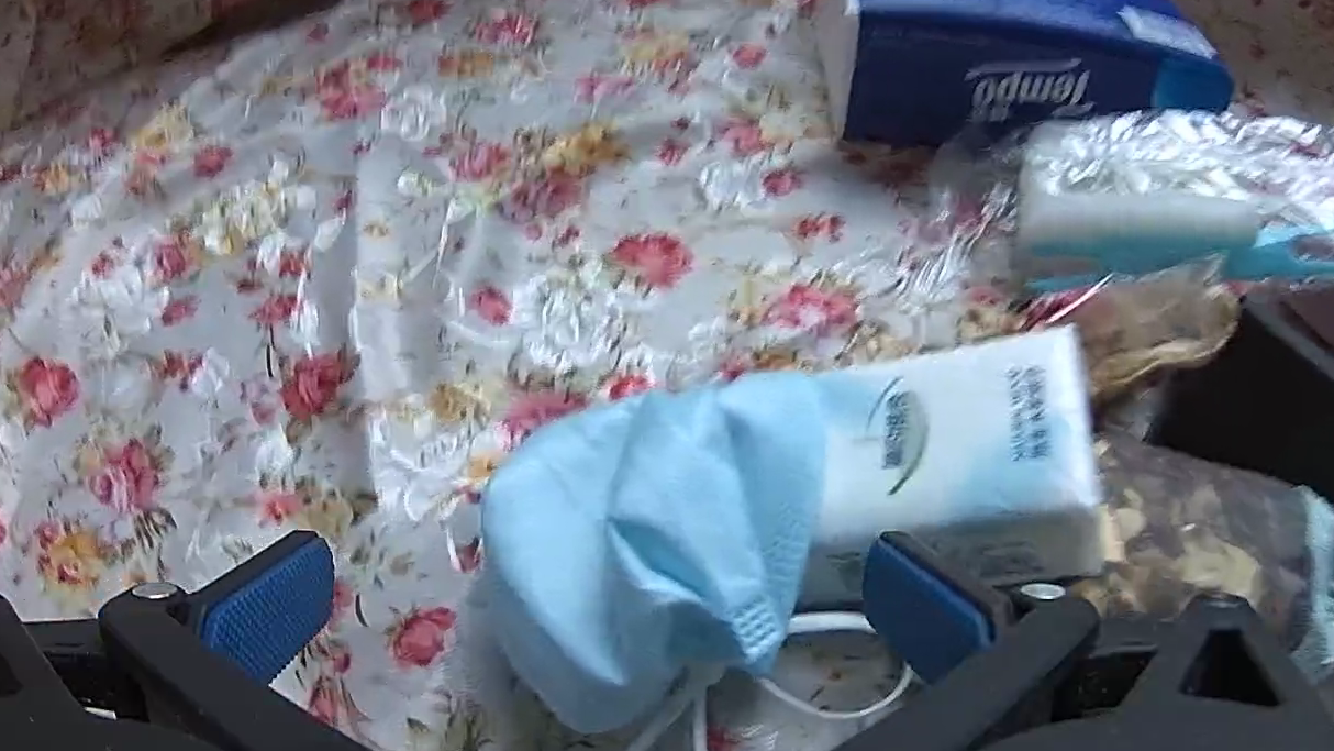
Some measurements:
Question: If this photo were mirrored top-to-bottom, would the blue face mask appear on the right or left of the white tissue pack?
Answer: left

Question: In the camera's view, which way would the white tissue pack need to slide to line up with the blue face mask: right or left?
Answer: left

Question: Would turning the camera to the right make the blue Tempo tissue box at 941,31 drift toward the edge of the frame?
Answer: no

